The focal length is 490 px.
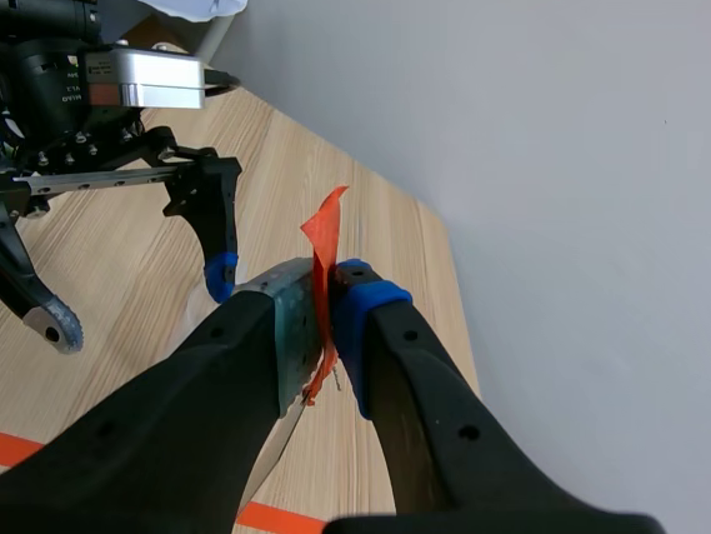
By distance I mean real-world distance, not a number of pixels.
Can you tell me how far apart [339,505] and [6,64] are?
0.41 metres

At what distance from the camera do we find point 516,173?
88.7cm

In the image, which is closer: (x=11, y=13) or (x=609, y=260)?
(x=11, y=13)

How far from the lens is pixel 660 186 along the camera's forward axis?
77.8 centimetres

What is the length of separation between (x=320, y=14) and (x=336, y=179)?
15.03 inches

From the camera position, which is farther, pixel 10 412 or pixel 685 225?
pixel 685 225

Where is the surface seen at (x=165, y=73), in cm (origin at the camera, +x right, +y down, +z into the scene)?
(-8.7, -8.9, 22.5)

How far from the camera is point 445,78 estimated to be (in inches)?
35.11

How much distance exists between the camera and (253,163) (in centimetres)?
71.4

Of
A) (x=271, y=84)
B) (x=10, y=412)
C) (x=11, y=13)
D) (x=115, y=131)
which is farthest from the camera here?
(x=271, y=84)

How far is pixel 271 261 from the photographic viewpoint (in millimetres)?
606

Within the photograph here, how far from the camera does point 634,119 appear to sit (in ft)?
2.51

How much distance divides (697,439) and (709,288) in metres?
0.29

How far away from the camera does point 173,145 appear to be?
287 mm

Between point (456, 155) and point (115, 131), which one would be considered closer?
point (115, 131)

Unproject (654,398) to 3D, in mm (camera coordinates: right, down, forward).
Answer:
(555, 244, 880)

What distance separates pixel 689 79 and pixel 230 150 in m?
0.69

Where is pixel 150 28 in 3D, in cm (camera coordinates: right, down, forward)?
(-47.0, -54.9, 113.1)

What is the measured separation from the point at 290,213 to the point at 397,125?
1.264 ft

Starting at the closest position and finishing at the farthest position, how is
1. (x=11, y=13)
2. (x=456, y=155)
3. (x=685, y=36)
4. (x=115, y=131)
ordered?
(x=11, y=13) < (x=115, y=131) < (x=685, y=36) < (x=456, y=155)

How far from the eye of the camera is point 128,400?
69 millimetres

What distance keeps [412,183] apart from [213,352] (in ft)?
3.09

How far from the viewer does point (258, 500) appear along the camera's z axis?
40.9cm
